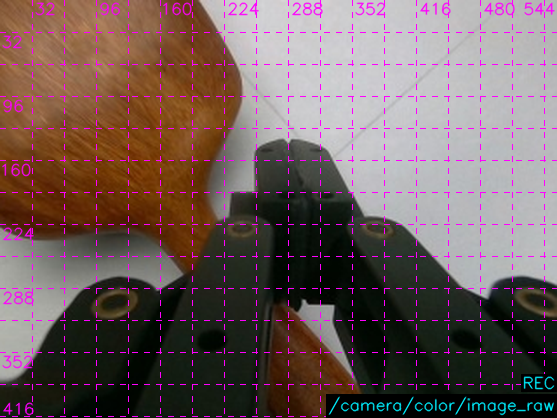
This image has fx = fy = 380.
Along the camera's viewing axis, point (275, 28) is 15.1 cm out.
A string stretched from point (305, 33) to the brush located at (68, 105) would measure 9.8 cm.
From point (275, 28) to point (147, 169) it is 8.6 cm.
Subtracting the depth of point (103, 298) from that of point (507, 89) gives 10.5 cm.
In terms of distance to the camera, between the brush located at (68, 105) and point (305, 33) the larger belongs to point (305, 33).
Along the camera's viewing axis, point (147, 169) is 10.3 cm out.
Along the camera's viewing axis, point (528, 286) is 6.8 cm out.
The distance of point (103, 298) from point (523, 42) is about 19.8 cm.
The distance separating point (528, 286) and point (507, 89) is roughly 13.1 cm.
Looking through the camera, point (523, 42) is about 17.2 cm away.
